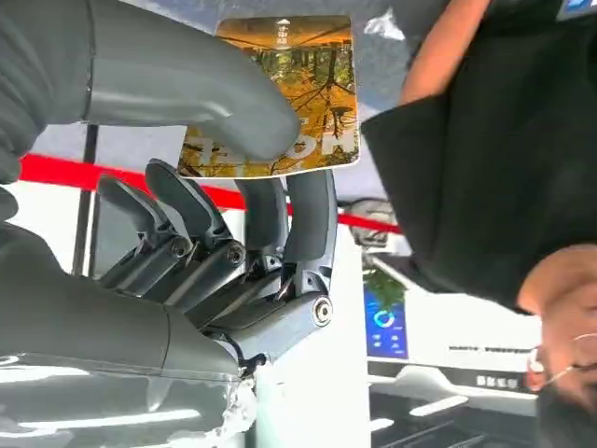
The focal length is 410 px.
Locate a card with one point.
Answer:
[290, 94]

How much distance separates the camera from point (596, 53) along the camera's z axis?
2.064ft

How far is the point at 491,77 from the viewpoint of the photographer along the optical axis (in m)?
0.62

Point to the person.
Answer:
(513, 140)

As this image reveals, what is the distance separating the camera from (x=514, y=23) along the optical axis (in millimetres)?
635

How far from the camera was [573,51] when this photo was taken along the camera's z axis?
0.61 metres

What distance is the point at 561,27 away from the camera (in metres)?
0.61

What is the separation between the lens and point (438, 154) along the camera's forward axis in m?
0.64

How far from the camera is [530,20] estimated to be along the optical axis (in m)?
0.63
